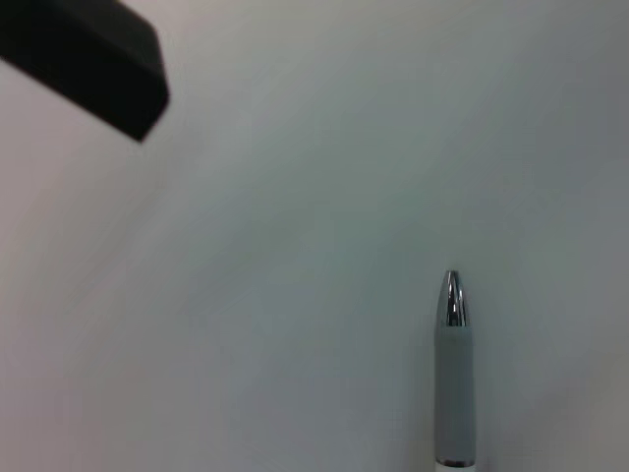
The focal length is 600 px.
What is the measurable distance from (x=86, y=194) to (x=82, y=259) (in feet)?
0.076

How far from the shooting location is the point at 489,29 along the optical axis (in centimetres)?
19.1

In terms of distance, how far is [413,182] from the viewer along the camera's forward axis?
194mm

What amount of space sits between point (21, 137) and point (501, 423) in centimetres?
19.1

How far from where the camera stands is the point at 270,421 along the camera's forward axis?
200 millimetres

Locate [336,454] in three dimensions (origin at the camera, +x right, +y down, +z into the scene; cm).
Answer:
(0.9, 7.0, 19.5)

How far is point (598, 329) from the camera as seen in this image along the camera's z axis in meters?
0.183

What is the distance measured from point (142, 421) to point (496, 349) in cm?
12.1

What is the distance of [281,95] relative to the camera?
203mm

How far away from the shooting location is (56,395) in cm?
21.4

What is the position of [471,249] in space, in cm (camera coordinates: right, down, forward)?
(5.2, 0.3, 19.0)

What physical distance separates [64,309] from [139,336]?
0.030 metres

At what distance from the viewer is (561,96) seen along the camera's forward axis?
187 mm

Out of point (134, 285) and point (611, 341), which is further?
point (134, 285)

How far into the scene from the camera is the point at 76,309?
8.40 inches

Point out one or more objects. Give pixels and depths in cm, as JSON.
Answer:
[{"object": "pen", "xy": [450, 379], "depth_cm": 18.7}]

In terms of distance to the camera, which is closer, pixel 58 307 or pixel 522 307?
pixel 522 307
